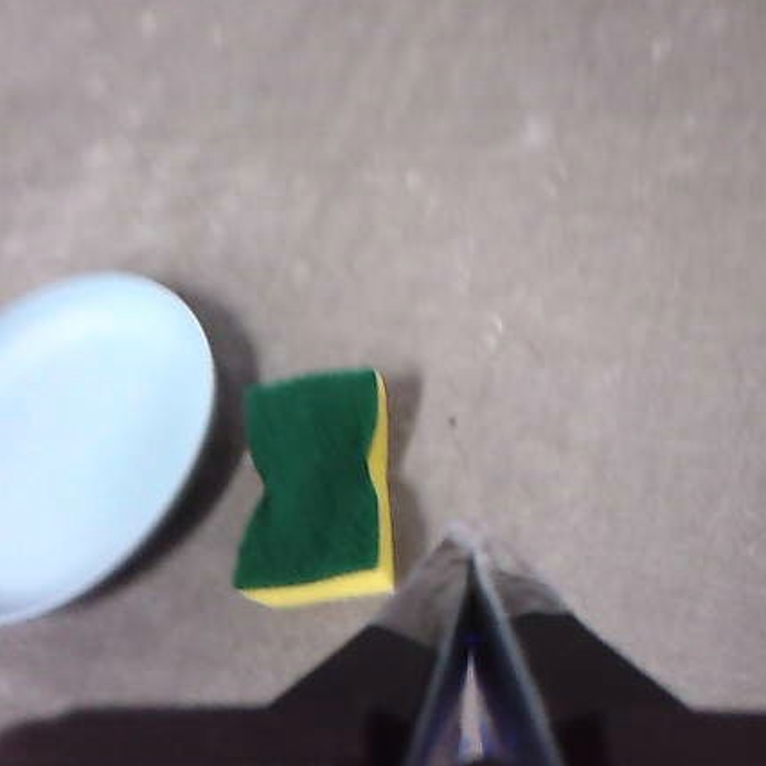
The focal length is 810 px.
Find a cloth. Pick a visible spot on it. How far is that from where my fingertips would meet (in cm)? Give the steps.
Where the fingertips would meet: pixel (472, 551), depth ≈ 13.4 cm
Cloth: pixel (311, 488), depth ≈ 35.6 cm
Ahead = object depth − fingertip depth = 35.6 − 13.4 = 22.2 cm
Right of the fingertips ≈ -7.0 cm
Down from the fingertips ≈ 1.5 cm
Straight-line distance = √(ahead² + right² + down²) = √(22.2² + (-7.0)² + 1.5²) = 23.3 cm
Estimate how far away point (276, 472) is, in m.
0.367
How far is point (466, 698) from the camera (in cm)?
30.9
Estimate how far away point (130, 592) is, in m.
0.397
